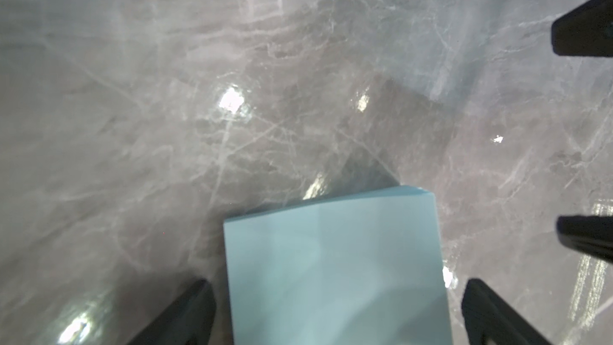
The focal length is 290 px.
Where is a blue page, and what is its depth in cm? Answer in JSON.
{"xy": [330, 257], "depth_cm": 10.5}
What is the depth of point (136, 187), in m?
0.094
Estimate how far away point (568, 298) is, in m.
0.168
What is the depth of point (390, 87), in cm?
13.4
